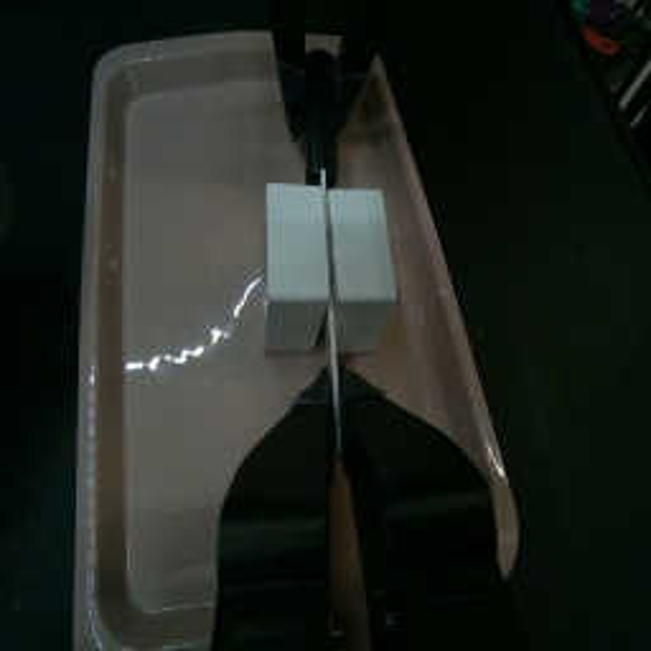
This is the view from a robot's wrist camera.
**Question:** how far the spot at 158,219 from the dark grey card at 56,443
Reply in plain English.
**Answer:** No dark grey card in view, so I can't say.

**Question:** Please compute the straight-line distance between the spot at 31,158 and the spot at 542,314. Reply in plain English.
**Answer:** Best guess: 24.4cm.

**Question:** Estimate the camera's range to the tray at 153,385. Reply in plain English.
**Answer:** About 15.2cm.

